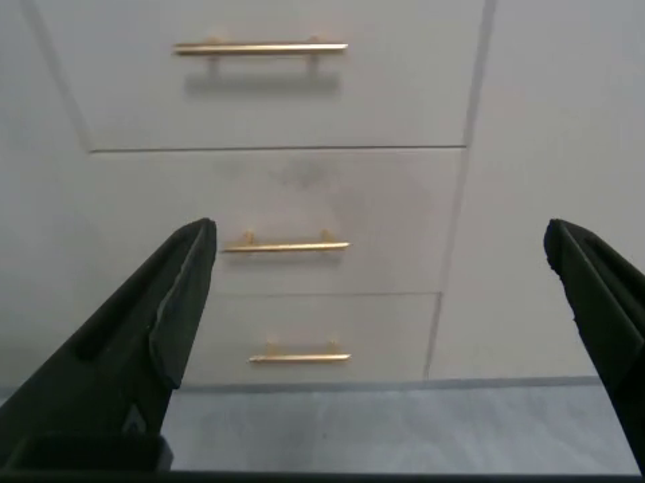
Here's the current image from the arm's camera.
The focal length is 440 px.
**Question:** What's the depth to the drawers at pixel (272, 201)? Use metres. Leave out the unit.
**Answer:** 0.466

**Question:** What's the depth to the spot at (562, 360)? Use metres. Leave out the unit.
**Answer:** 0.647

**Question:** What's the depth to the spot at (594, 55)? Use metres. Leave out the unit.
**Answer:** 0.360

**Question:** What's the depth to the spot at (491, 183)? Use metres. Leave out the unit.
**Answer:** 0.446

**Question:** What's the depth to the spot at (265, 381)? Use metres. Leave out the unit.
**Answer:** 0.680

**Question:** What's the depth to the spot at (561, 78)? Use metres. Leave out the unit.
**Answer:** 0.374

